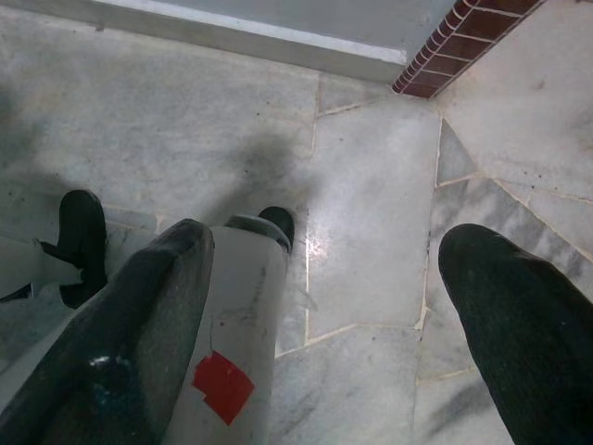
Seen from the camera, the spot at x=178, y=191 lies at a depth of 616 millimetres.
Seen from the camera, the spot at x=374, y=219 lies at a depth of 618 millimetres.
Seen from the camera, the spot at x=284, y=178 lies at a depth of 616 millimetres.
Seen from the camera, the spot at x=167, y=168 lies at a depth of 614 millimetres.
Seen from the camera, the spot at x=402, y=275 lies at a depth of 622 millimetres.
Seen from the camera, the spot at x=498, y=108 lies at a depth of 611 millimetres.
